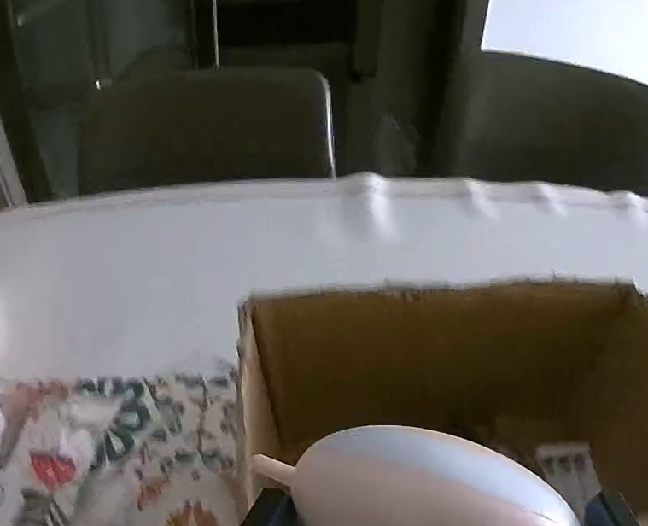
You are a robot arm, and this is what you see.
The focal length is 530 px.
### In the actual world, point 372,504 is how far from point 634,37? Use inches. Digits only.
62.9

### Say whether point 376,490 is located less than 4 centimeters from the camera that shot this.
Nope.

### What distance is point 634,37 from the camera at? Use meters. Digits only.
1.234

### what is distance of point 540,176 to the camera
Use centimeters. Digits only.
79.1

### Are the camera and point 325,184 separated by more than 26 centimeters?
Yep.

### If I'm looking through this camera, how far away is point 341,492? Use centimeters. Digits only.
9.6

